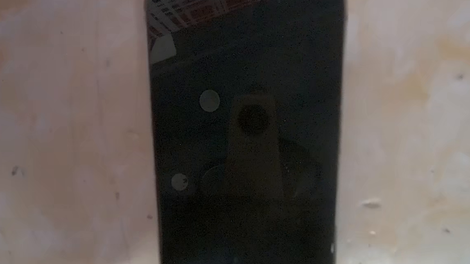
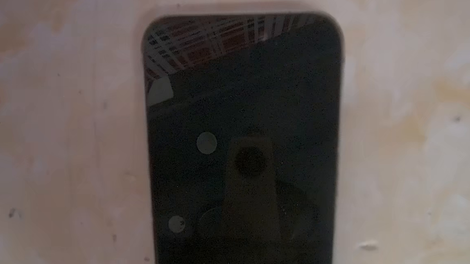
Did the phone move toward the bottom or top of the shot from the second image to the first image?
top
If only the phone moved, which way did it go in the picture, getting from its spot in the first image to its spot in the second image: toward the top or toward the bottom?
toward the bottom
